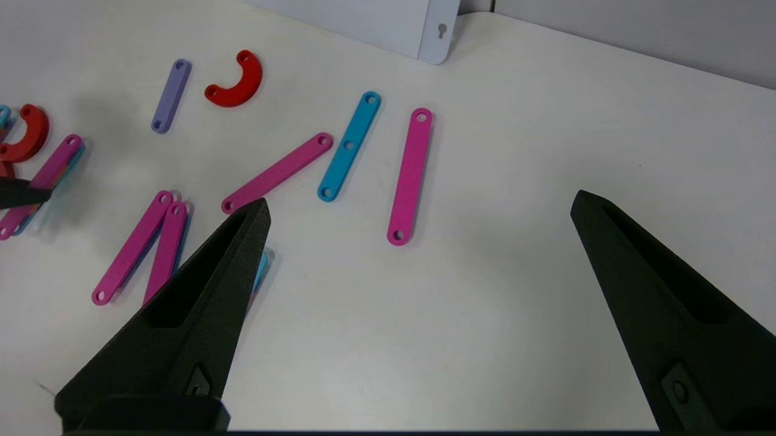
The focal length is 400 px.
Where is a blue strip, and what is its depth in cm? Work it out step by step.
Position in the image: (335, 176)
Edge pixels: (323, 201), (374, 92)
Apparent size = sqrt((374 - 323)^2 + (201 - 92)^2) = 120 px
Physical size ≈ 12.0 cm
Depth = focal length * physical size / apparent size = 400 * 12.0 / 120 = 40.0 cm
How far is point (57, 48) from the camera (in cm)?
48.1
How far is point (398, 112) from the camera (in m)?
0.390
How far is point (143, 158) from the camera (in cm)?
42.7
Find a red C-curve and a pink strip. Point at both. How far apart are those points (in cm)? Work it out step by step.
Red C-curve: pixel (230, 97), depth ≈ 41.8 cm
Pink strip: pixel (308, 152), depth ≈ 38.9 cm
Offset in the image plane ≈ 10.9 cm
Depth offset = 41.8 - 38.9 = 2.9 cm
Straight-line distance = sqrt(offset in the image plane^2 + depth offset^2) = sqrt(10.9^2 + 2.9^2) = 11.3 cm
